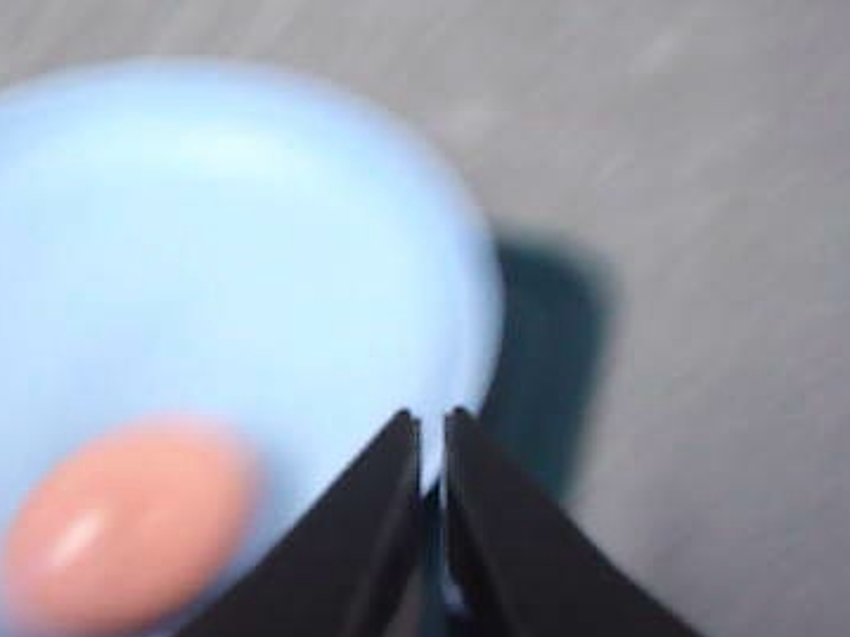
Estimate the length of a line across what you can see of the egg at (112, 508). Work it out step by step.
Actual span: about 4.3 cm
Opposite edges: (76, 450), (174, 609)
Apparent span = sqrt((174 - 76)^2 + (609 - 450)^2) = 187 px
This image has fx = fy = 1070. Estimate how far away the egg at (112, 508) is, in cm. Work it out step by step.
Depth = focal length * actual span / apparent span = 1070 * 4.3 / 187 = 24.6 cm
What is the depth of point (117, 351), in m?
0.322
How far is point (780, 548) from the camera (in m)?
0.294
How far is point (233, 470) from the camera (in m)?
0.263
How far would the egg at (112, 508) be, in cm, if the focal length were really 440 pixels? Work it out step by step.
Depth = focal length * actual span / apparent span = 440 * 4.3 / 187 = 10.1 cm
